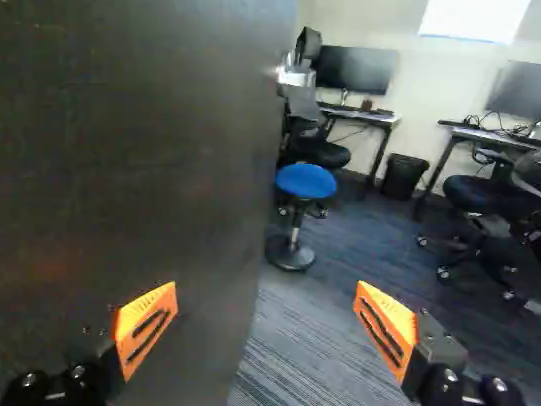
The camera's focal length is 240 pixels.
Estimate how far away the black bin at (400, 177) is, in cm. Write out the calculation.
Physical span ≈ 31.4 cm
Edge pixels: (386, 173), (418, 182)
Span in the image = √((418 - 386)² + (182 - 173)²) = 33 px
Depth = focal length × physical span / span in the image = 240 × 31.4 / 33 = 228.4 cm
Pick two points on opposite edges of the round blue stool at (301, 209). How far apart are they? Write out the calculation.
Physical span ≈ 59.0 cm
Edge pixels: (293, 270), (308, 165)
Span in the image = √((308 - 293)² + (270 - 165)²) = 106 px
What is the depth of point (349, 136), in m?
2.720
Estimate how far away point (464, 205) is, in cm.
134.3
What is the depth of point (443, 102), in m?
2.111
